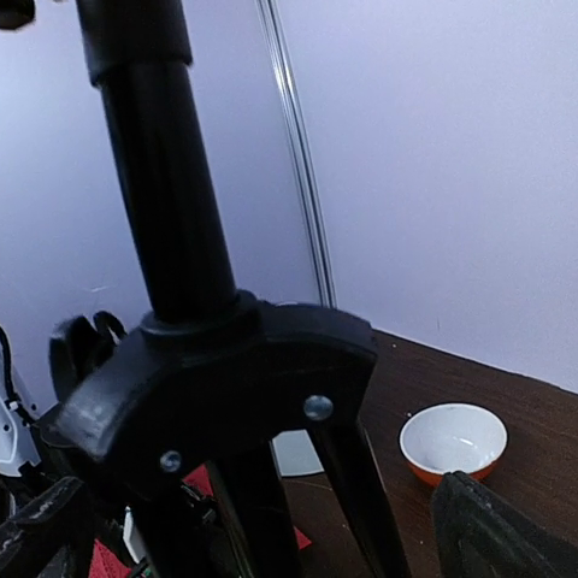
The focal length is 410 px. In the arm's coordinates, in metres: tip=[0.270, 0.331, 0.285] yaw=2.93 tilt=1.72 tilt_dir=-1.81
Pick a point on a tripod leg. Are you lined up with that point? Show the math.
Tripod leg: at (247, 487)
Where the gripper would land if lowered straight down: (263, 505)
Error right in the picture ≈ -0.001 m
Error up in the picture ≈ -0.006 m (measured parallel to the ground, though from here the point appears above the landing spot)
Picture right, in the arm's axes = (cos(yaw), sin(yaw)) = (cos(2.93), sin(2.93)) = (-0.978, 0.210)
Picture up, in the arm's axes = (-sin(yaw), cos(yaw)) = (-0.210, -0.978)
Move = error right · picture right + error up · picture up = -0.001 · (-0.978, 0.210) + (-0.006) · (-0.210, -0.978) = (0.002, 0.006) m
Goal = tip + move = (0.270, 0.331) + (0.002, 0.006) = (0.272, 0.337) m
Distance to move = √(0.002² + 0.006²) = 0.006 m
Lined up (within 0.02 m)? 0.006 < 0.02, so yes
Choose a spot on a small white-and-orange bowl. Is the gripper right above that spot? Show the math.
Small white-and-orange bowl: at (446, 438)
Where the gripper would land if lowered straight down: (263, 505)
Error right in the picture ≈ 0.169 m
Error up in the picture ≈ 0.286 m
Picture right, in the arm's axes = (cos(yaw), sin(yaw)) = (cos(2.93), sin(2.93)) = (-0.978, 0.210)
Picture up, in the arm's axes = (-sin(yaw), cos(yaw)) = (-0.210, -0.978)
Move = error right · picture right + error up · picture up = 0.169 · (-0.978, 0.210) + 0.286 · (-0.210, -0.978) = (-0.225, -0.244) m
Goal = tip + move = (0.270, 0.331) + (-0.225, -0.244) = (0.045, 0.087) m
Distance to move = √((-0.225)² + (-0.244)²) = 0.332 m
Lined up (within 0.02 m)? 0.332 ≥ 0.02, so no
